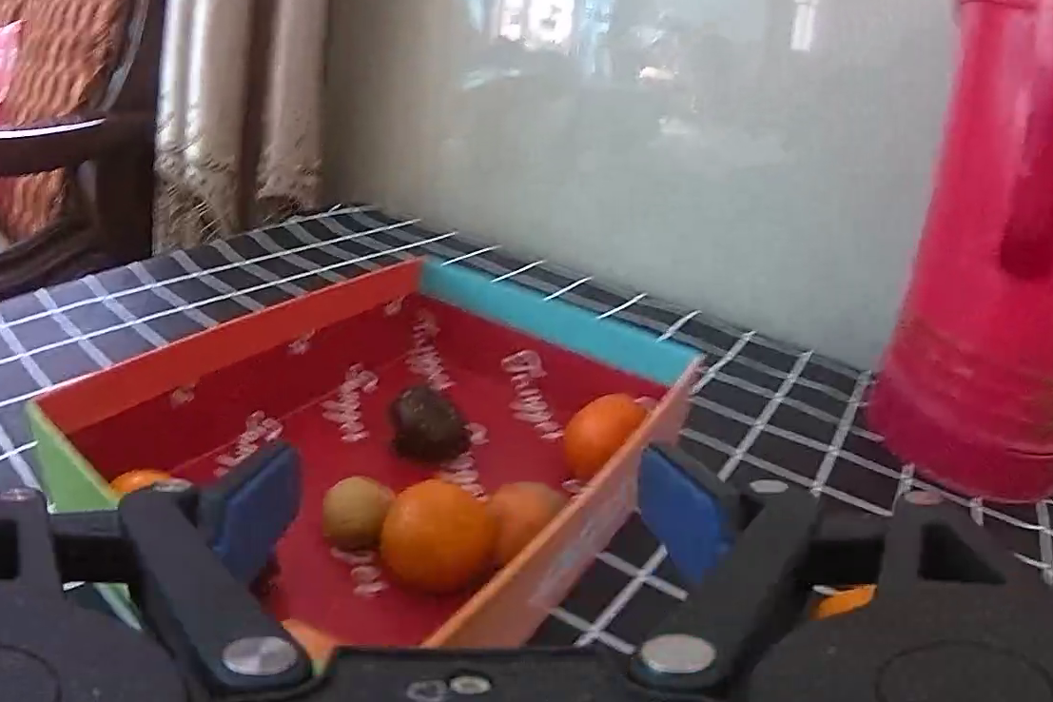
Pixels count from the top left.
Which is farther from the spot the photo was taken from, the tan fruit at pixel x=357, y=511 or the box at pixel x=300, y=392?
the box
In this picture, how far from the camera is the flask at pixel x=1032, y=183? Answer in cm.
24.2 cm
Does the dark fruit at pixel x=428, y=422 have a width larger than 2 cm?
yes
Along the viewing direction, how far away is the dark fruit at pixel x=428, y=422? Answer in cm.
30.1 cm
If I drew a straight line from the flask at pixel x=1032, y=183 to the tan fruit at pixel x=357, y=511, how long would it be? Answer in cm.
31.9 cm
